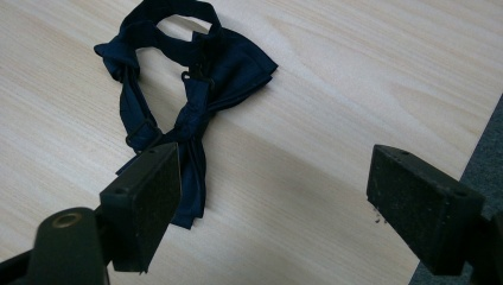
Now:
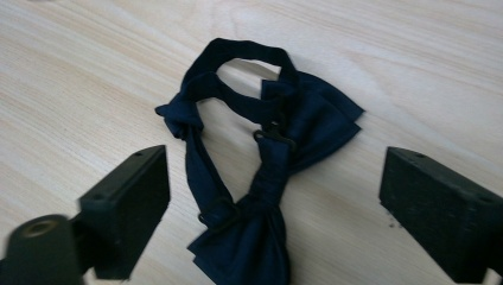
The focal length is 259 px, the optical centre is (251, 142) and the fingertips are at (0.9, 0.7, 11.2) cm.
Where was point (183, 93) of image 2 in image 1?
[121, 35]
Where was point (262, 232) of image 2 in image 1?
[183, 158]
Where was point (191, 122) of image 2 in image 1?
[128, 63]
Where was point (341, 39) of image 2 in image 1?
[264, 7]
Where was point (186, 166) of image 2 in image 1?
[121, 103]
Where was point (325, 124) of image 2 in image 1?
[243, 72]
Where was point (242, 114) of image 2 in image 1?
[174, 59]
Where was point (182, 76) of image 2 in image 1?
[121, 22]
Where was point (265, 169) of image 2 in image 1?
[189, 104]
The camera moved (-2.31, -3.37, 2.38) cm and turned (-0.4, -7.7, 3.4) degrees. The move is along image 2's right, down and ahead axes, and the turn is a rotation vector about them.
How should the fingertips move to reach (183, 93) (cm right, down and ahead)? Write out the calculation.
Match in image 1: (121, 35)
Lens distortion: small
Corrected for the turn = (121, 35) rotated by (0.4, 7.7, -3.4) degrees = (156, 45)
Shift in y = 45 - 93 = -48 px
Pixels from centre = 45 - 142 = -97 px
Depth = (focal length · move down - pixels from centre · move ahead) / shift = (259 · (-3.37) - (-97) · 2.38) / (-48) = (-872.83 - (-230.86)) / (-48) = -641.97 / (-48) = 13.4 cm
Right of the camera = (x - centre x) · depth / focal length = (183 - 251) · 13.4 / 259 = -3.5 cm
Down from the camera = (y - centre y) · depth / focal length = (93 - 142) · 13.4 / 259 = -2.5 cm
Offset = (right, down, depth) - fingertips = (-3.5, -2.5, 13.4) - (0.9, 0.7, 11.2) = (-4.4, -3.2, 2.2) cm
Would the fingertips close on that exact spot? no
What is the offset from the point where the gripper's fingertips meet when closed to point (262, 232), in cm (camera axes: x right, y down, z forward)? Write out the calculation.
Match in image 1: (183, 158)
Lens distortion: small
Corrected for the turn = (183, 158) rotated by (0.4, 7.7, -3.4) degrees = (220, 159)
Shift in y = 159 - 232 = -73 px
Pixels from centre = 159 - 142 = 17 px
Depth = (focal length · move down - pixels from centre · move ahead) / shift = (259 · (-3.37) - 17 · 2.38) / (-73) = (-872.83 - 40.46) / (-73) = -913.29 / (-73) = 12.5 cm
Right of the camera = (x - centre x) · depth / focal length = (262 - 251) · 12.5 / 259 = 0.5 cm
Down from the camera = (y - centre y) · depth / focal length = (232 - 142) · 12.5 / 259 = 4.3 cm
Offset = (right, down, depth) - fingertips = (0.5, 4.3, 12.5) - (0.9, 0.7, 11.2) = (-0.4, 3.6, 1.3) cm
Would the fingertips close on that exact spot? no
